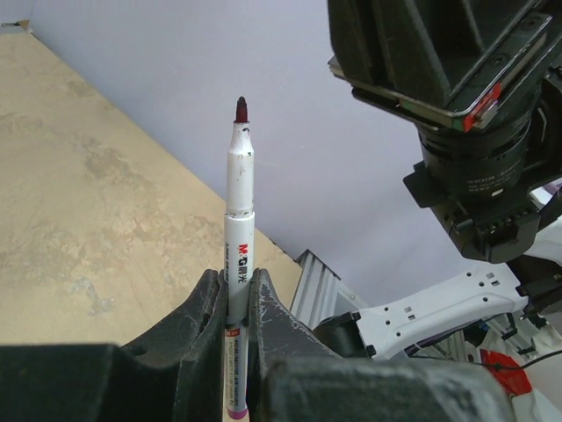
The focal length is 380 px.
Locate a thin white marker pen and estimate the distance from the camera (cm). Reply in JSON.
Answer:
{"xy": [240, 176], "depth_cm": 11.0}

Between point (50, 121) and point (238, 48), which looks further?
point (238, 48)

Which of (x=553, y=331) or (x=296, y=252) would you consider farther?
(x=553, y=331)

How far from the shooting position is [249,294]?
12.2cm

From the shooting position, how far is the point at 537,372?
8.773ft

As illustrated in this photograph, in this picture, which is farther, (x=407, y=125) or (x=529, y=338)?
(x=529, y=338)

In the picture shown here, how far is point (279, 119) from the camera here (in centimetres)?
70.2

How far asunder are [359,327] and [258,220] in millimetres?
372

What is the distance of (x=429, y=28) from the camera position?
13.4 centimetres

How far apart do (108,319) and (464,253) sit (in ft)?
1.292

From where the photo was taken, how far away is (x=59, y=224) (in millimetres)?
480

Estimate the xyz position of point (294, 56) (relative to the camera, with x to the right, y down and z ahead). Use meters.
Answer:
(0.022, -0.262, 0.648)

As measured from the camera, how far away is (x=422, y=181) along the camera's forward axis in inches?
10.15

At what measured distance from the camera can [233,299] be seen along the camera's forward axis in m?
0.122

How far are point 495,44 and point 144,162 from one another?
0.625 metres

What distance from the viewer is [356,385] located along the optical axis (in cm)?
3.3

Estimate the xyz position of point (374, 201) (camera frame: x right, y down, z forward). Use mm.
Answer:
(178, -17, 735)

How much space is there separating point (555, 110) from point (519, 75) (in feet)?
0.290
